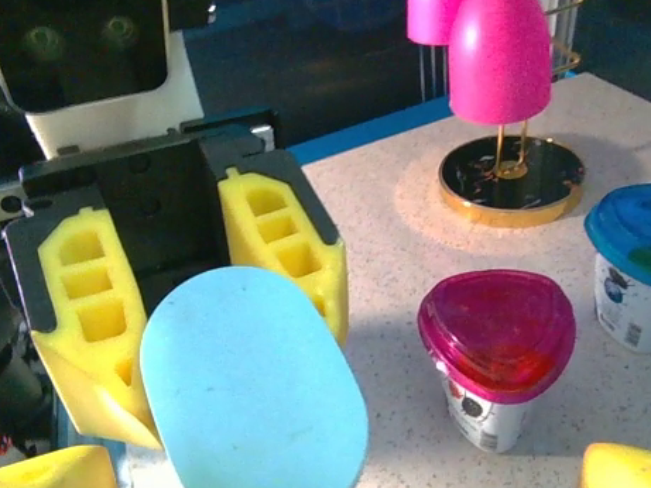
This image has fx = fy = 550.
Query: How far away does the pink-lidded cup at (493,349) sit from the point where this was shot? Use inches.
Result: Roughly 12.8 in from the viewpoint.
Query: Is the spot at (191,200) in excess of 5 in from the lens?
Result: yes
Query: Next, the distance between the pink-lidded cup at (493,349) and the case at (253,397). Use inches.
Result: ~9.6 in
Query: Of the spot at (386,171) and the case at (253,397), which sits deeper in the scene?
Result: The spot at (386,171) is farther.
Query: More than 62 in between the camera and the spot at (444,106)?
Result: no
